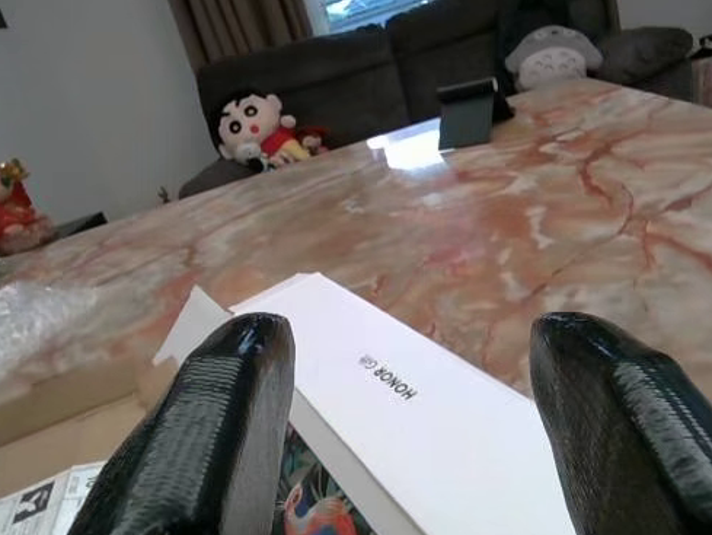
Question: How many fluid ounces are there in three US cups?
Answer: Three US cups are equal to 24 US fluid ounces.

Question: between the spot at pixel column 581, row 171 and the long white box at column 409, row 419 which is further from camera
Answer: The spot at pixel column 581, row 171

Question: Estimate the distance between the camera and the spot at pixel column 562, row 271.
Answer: Approx. 13.8 inches

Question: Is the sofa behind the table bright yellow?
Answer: No, the sofa is dark grey.

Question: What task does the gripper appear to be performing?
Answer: Grasping a white box.

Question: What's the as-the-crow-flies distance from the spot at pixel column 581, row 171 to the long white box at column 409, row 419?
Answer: Approx. 14.4 inches

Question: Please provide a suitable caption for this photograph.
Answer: A two-fingered gripper is positioned above a white box on a marbled table, with plush toys on a dark sofa in the background.

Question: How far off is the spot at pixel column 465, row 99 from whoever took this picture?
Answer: Approx. 28.2 inches

